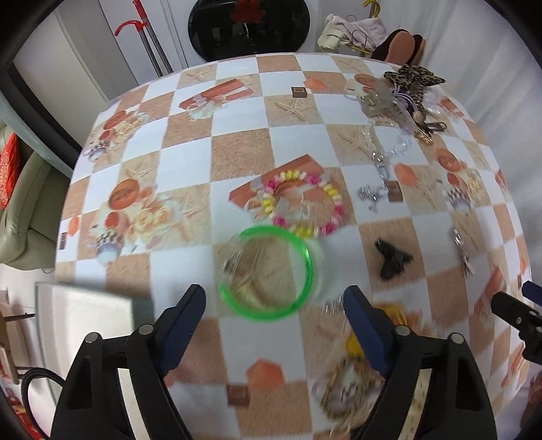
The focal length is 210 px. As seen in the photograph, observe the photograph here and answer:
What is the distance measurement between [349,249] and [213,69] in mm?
340

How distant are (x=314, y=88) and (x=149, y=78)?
922 millimetres

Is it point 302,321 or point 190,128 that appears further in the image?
point 190,128

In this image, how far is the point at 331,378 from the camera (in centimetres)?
14.1

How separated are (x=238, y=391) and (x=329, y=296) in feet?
0.379

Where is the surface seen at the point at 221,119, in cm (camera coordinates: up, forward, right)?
(13.7, 22.4, -6.3)

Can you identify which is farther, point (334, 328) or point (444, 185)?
point (444, 185)

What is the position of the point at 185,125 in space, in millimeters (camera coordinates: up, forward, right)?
(135, 224, -112)

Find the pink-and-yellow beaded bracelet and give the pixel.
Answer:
[303, 206]

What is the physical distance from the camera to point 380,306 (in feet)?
0.520

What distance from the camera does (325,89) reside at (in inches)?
9.40

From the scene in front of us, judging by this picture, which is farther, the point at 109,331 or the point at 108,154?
the point at 108,154

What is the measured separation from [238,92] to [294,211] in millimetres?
191

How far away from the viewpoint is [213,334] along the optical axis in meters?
0.156

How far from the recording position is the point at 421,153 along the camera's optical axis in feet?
0.684

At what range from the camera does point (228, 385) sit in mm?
141

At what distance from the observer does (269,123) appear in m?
0.220

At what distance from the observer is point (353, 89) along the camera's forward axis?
24.1 cm

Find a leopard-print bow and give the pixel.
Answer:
[415,76]

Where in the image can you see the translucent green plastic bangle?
(267, 272)
